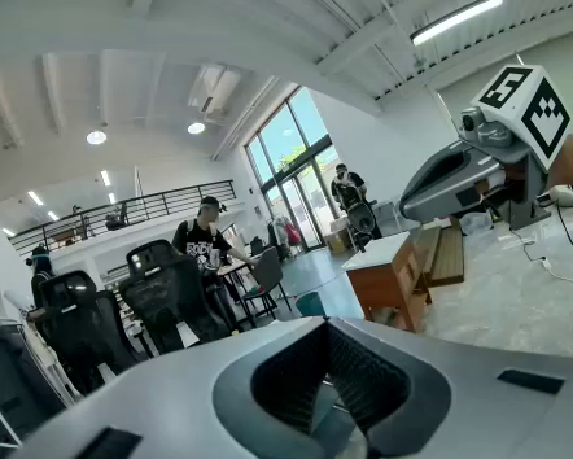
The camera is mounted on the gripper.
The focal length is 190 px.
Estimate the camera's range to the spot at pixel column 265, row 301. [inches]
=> 96.9 in
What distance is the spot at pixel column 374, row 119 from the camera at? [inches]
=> 125.4 in
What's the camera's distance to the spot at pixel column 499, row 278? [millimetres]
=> 1102 mm
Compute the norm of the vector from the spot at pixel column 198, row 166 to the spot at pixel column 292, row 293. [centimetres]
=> 568.2 cm
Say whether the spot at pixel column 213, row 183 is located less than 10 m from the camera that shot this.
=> Yes
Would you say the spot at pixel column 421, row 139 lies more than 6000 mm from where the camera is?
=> No
